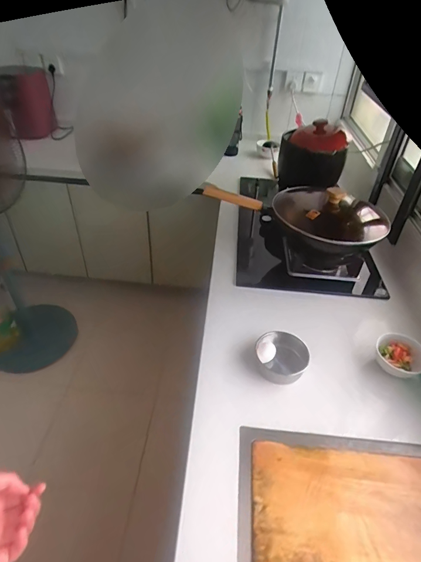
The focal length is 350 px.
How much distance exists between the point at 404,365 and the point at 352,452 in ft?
0.814

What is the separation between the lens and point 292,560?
529mm

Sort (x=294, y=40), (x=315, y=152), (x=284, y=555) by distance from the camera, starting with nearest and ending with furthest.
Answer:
(x=284, y=555)
(x=315, y=152)
(x=294, y=40)

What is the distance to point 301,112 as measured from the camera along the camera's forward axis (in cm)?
185.4

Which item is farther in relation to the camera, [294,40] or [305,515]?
[294,40]

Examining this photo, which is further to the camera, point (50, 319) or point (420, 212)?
point (50, 319)

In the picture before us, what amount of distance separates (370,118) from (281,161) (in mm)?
703

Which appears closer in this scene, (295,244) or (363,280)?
(295,244)

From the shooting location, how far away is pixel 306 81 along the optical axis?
1.759 m

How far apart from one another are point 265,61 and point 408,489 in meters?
1.749

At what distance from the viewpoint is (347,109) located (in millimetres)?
1819

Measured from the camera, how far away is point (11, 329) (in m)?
1.751

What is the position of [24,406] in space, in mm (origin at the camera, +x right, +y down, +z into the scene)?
(-923, 620, 1748)

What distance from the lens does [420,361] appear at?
2.587 ft

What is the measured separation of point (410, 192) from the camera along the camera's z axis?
3.430 feet

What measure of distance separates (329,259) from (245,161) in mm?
955

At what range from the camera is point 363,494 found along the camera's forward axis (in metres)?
0.599

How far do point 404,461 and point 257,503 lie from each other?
28.5cm

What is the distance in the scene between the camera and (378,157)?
1311 mm

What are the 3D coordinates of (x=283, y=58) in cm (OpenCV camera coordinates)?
(34.7, -105.5, 167.6)

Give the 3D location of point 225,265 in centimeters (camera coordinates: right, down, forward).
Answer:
(4.5, -4.7, 105.9)

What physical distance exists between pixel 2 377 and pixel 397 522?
1.769 m

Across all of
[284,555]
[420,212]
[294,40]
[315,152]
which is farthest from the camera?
[294,40]
